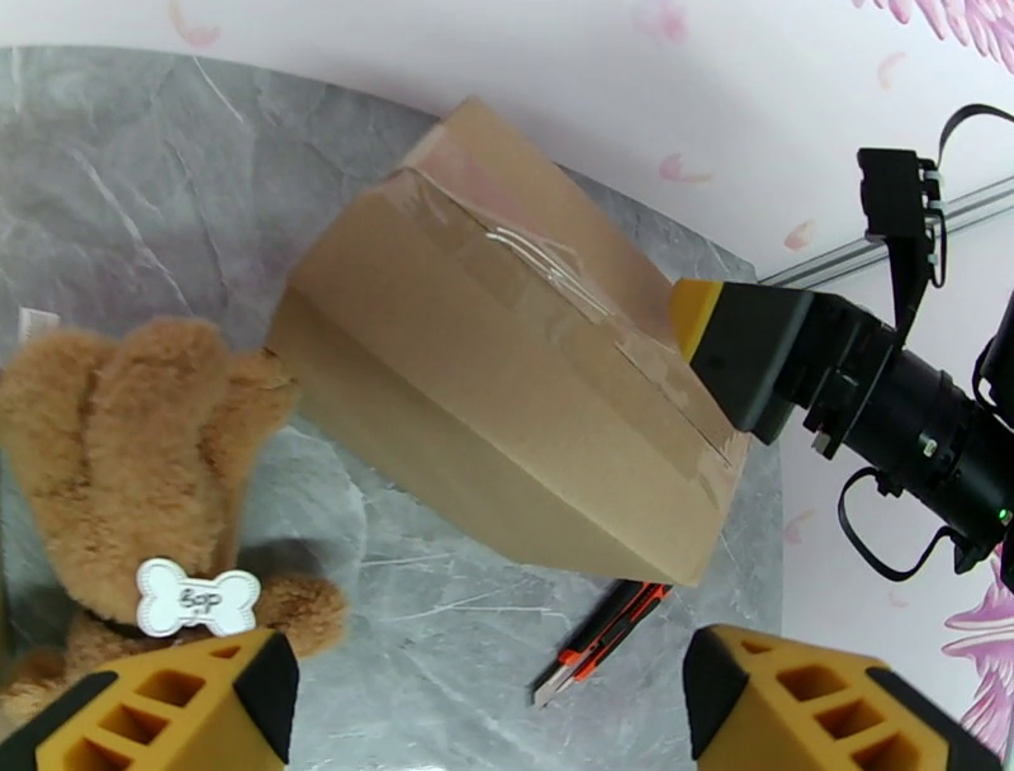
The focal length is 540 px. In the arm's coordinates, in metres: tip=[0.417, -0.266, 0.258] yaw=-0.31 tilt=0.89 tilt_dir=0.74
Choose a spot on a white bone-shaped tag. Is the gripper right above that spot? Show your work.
White bone-shaped tag: at (178, 600)
Spot straight below the gripper: (283, 566)
Gap right in the image ≈ -0.064 m
Gap up in the image ≈ -0.011 m
Image right, in the arm's axes = (cos(yaw), sin(yaw)) = (cos(-0.31), sin(-0.31)) = (0.952, -0.305)
Image up, in the arm's axes = (-sin(yaw), cos(yaw)) = (0.305, 0.952)
Move = gap right × image right + gap up × image up = -0.064 × (0.952, -0.305) + (-0.011) × (0.305, 0.952) = (-0.064, 0.009) m
Goal = tip + move = (0.417, -0.266) + (-0.064, 0.009) = (0.353, -0.257) m
Distance to move = √((-0.064)² + 0.009²) = 0.065 m
Lined up (within 0.02 m)? 0.065 ≥ 0.02, so no
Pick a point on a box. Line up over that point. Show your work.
Box: at (473, 332)
Spot straight below the gripper: (283, 566)
Gap right in the image ≈ 0.036 m
Gap up in the image ≈ 0.097 m
Image right, in the arm's axes = (cos(yaw), sin(yaw)) = (cos(-0.31), sin(-0.31)) = (0.952, -0.305)
Image up, in the arm's axes = (-sin(yaw), cos(yaw)) = (0.305, 0.952)
Move = gap right × image right + gap up × image up = 0.036 × (0.952, -0.305) + 0.097 × (0.305, 0.952) = (0.064, 0.081) m
Goal = tip + move = (0.417, -0.266) + (0.064, 0.081) = (0.481, -0.185) m
Distance to move = √(0.064² + 0.081²) = 0.103 m
Lined up to begin with (within 0.02 m)? 0.103 ≥ 0.02, so no
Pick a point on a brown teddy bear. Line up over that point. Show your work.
Brown teddy bear: at (132, 440)
Spot straight below the gripper: (283, 566)
Gap right in the image ≈ -0.081 m
Gap up in the image ≈ 0.047 m
Image right, in the arm's axes = (cos(yaw), sin(yaw)) = (cos(-0.31), sin(-0.31)) = (0.952, -0.305)
Image up, in the arm's axes = (-sin(yaw), cos(yaw)) = (0.305, 0.952)
Move = gap right × image right + gap up × image up = -0.081 × (0.952, -0.305) + 0.047 × (0.305, 0.952) = (-0.063, 0.069) m
Goal = tip + move = (0.417, -0.266) + (-0.063, 0.069) = (0.354, -0.197) m
Distance to move = √((-0.063)² + 0.069²) = 0.093 m
Lined up to begin with (within 0.02 m)? 0.093 ≥ 0.02, so no
